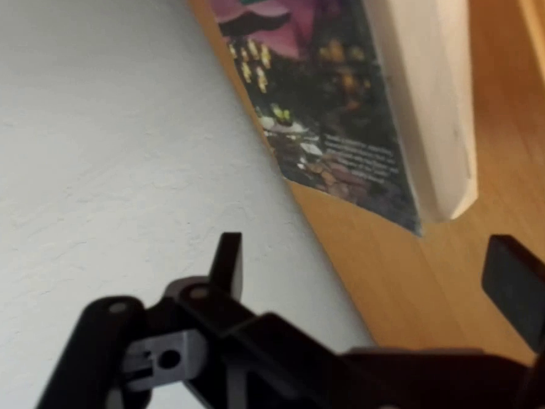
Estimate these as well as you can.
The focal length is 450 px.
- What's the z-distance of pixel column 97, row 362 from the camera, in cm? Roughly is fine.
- 9 cm.
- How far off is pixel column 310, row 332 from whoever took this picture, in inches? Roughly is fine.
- 18 in.
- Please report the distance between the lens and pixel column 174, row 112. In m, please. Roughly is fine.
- 0.38 m.
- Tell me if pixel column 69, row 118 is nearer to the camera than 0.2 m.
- No.
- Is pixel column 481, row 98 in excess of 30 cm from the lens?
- No.
